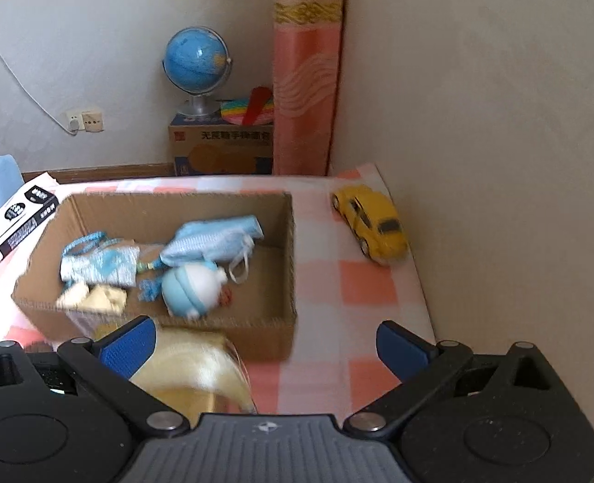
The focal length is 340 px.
How much distance separates the camera from the cardboard box located at column 288, row 289, in centimetres? Just the number. It may not be in the frame, in which case answer "not visible".

24.3

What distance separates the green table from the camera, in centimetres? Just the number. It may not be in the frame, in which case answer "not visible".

not visible

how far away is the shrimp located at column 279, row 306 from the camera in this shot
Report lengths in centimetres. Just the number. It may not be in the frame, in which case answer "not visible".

not visible

Camera-to-round plush range, in centimetres? Just the number. It may not be in the frame, in which case answer "not visible".

25.4

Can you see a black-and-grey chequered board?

no

